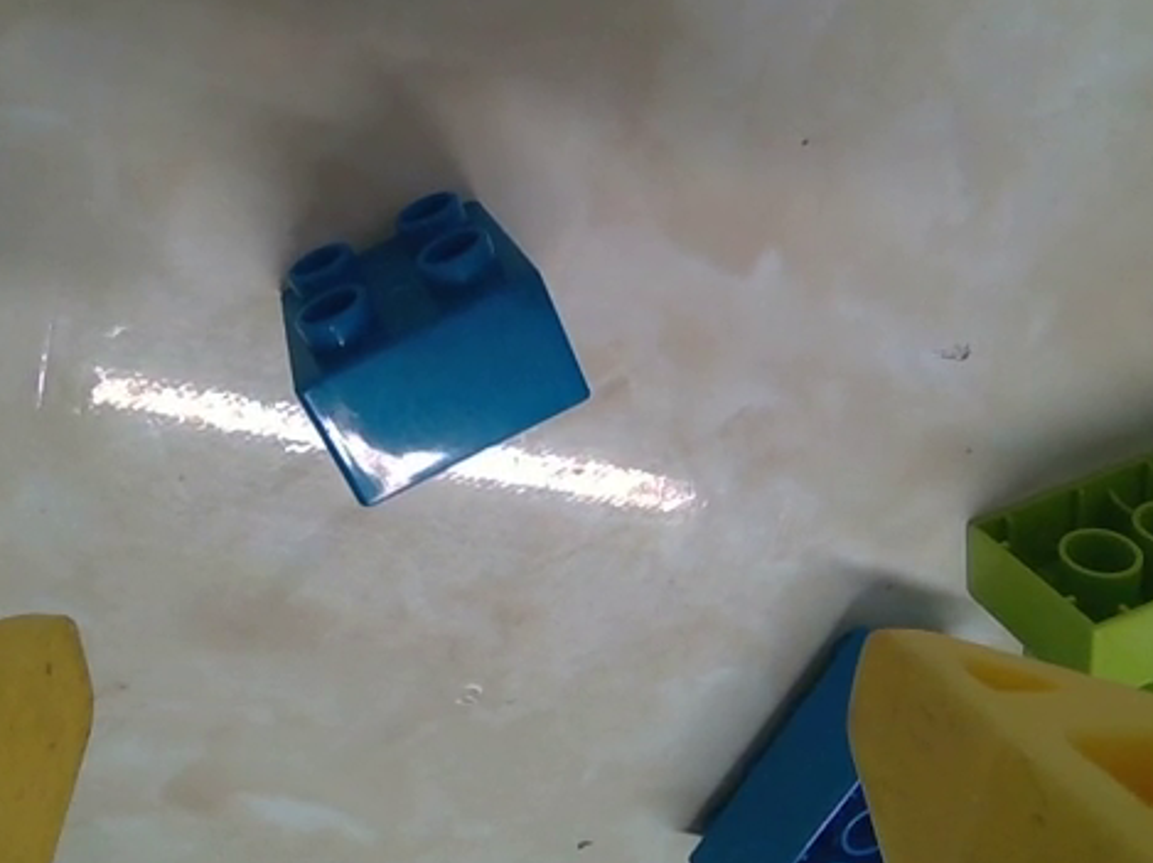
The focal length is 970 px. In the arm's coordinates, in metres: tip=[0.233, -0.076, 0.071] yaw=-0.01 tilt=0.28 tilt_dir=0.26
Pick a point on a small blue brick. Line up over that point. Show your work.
Small blue brick: at (428, 340)
Spot straight below the gripper: (412, 514)
Gap right in the image ≈ 0.003 m
Gap up in the image ≈ 0.023 m
Image right, in the arm's axes = (cos(yaw), sin(yaw)) = (cos(-0.01), sin(-0.01)) = (1.000, -0.010)
Image up, in the arm's axes = (-sin(yaw), cos(yaw)) = (0.010, 1.000)
Move = gap right × image right + gap up × image up = 0.003 × (1.000, -0.010) + 0.023 × (0.010, 1.000) = (0.003, 0.023) m
Target = tip + move = (0.233, -0.076) + (0.003, 0.023) = (0.236, -0.053) m
Distance to move = √(0.003² + 0.023²) = 0.023 m
Lined up to begin with (within 0.02 m)? 0.023 ≥ 0.02, so no
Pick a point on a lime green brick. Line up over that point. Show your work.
Lime green brick: at (1146, 542)
Spot straight below the gripper: (412, 514)
Gap right in the image ≈ 0.140 m
Gap up in the image ≈ -0.038 m
Image right, in the arm's axes = (cos(yaw), sin(yaw)) = (cos(-0.01), sin(-0.01)) = (1.000, -0.010)
Image up, in the arm's axes = (-sin(yaw), cos(yaw)) = (0.010, 1.000)
Move = gap right × image right + gap up × image up = 0.140 × (1.000, -0.010) + (-0.038) × (0.010, 1.000) = (0.140, -0.039) m
Target = tip + move = (0.233, -0.076) + (0.140, -0.039) = (0.373, -0.115) m
Distance to move = √(0.140² + (-0.039)²) = 0.145 m
Lined up to begin with (within 0.02 m)? 0.145 ≥ 0.02, so no
